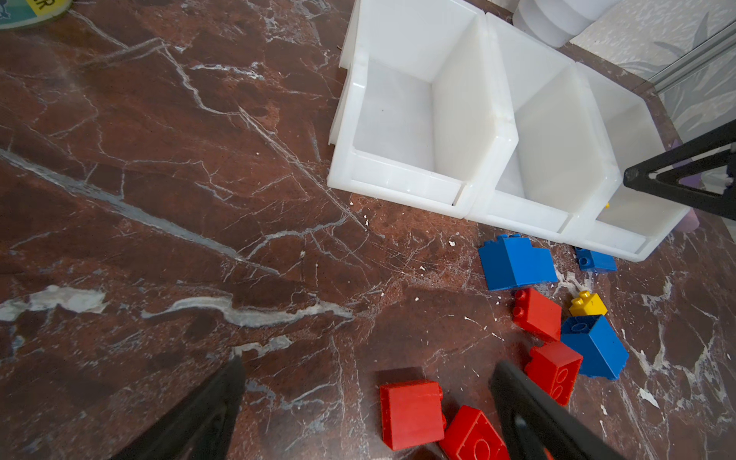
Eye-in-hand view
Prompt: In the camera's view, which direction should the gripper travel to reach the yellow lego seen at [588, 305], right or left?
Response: right

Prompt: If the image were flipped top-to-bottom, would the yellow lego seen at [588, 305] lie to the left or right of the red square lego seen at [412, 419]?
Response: right

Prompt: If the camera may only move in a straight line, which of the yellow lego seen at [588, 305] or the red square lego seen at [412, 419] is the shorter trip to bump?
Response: the red square lego

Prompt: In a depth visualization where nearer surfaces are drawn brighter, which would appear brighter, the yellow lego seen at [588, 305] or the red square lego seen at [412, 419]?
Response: the red square lego

